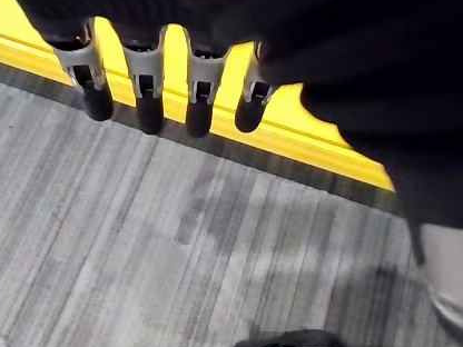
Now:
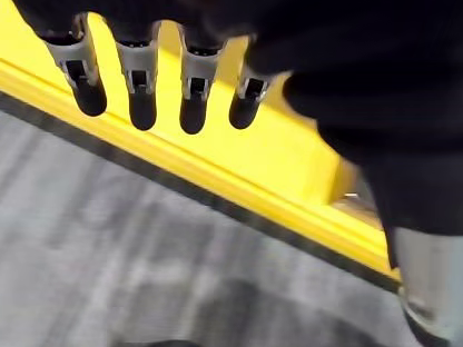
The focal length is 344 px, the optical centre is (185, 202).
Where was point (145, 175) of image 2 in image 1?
[255, 166]
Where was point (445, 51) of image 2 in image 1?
on the gripper
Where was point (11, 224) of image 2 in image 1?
[145, 224]
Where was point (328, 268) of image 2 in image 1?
out of view
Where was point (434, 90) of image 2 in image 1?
on the gripper
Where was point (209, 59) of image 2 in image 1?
on the gripper
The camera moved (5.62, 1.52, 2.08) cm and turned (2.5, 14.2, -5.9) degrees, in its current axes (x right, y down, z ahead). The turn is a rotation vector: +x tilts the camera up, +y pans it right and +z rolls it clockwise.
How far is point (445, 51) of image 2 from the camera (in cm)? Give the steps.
Match in image 1: it moves with the camera, so can't triangulate
Depth ≈ 4.9 cm
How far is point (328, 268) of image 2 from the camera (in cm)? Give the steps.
Match in image 1: out of view, so can't triangulate
Depth ≈ 66.4 cm
